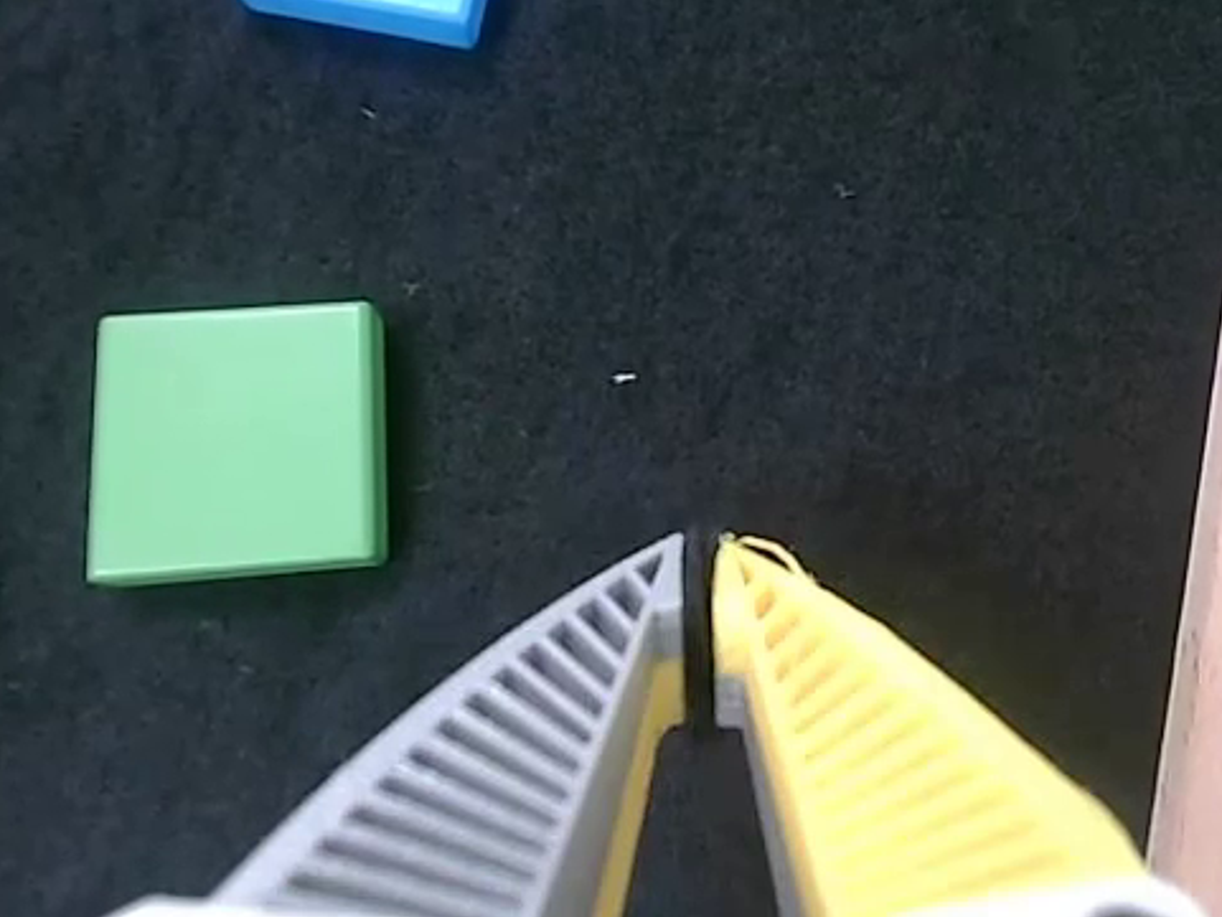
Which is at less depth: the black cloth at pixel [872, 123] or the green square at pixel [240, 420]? green square
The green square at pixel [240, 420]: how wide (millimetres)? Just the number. 36
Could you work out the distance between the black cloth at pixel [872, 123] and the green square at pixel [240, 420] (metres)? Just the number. 0.099
